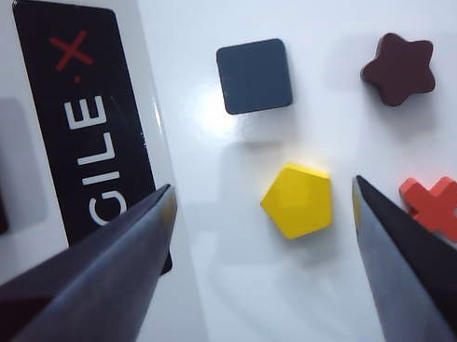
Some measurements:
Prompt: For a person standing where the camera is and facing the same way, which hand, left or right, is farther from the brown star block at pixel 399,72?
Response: left

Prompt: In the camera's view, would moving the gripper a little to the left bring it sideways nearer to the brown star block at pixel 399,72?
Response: no

